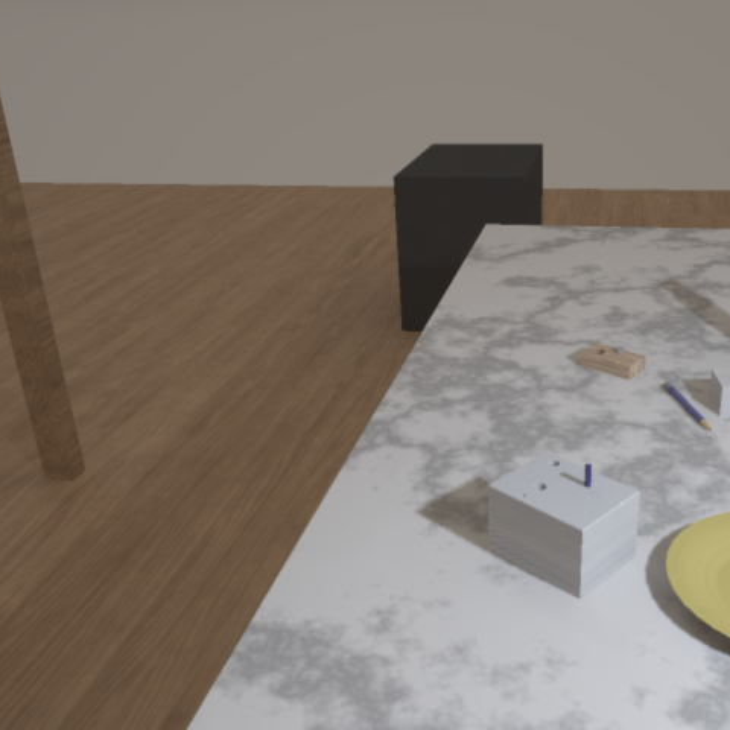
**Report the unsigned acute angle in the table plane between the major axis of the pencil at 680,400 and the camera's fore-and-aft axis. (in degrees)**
3

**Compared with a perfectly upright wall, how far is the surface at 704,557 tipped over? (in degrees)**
69

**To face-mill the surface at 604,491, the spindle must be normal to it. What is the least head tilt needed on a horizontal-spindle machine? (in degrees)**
90

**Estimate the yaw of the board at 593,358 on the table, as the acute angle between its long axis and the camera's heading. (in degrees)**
42

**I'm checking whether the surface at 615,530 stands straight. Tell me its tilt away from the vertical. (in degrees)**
0

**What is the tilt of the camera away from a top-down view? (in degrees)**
67

